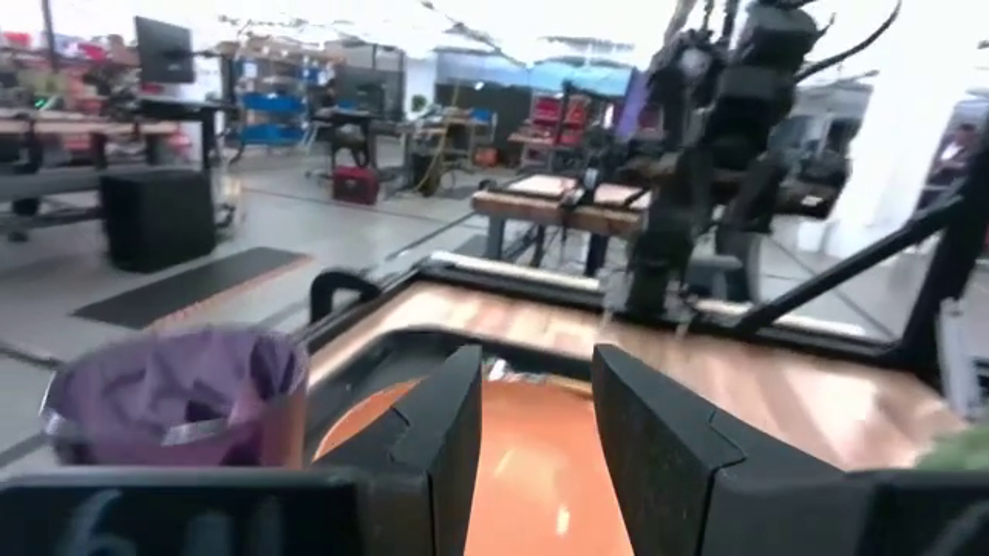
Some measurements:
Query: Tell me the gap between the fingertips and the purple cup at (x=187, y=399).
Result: 19.4cm
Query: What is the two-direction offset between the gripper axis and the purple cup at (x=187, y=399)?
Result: left by 15.2cm, down by 7.2cm
